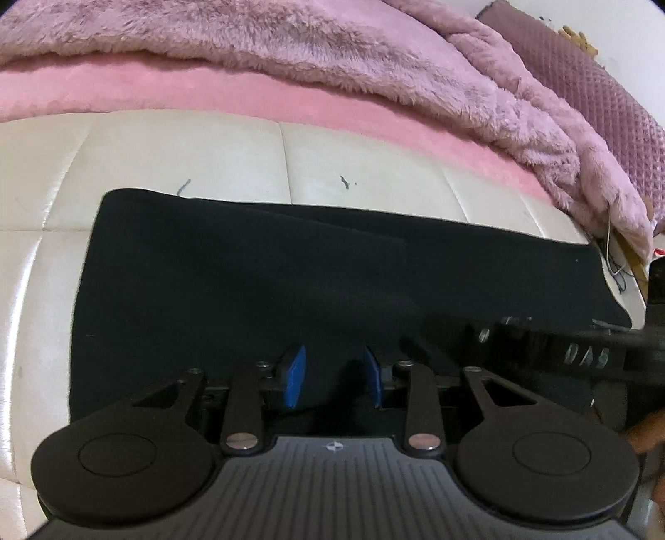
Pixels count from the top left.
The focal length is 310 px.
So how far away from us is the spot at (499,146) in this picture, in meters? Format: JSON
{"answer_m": 0.480}
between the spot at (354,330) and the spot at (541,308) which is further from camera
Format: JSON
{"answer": "spot at (541,308)"}
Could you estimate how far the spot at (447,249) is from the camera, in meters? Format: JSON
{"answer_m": 0.255}
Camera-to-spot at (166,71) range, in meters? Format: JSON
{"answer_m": 0.251}
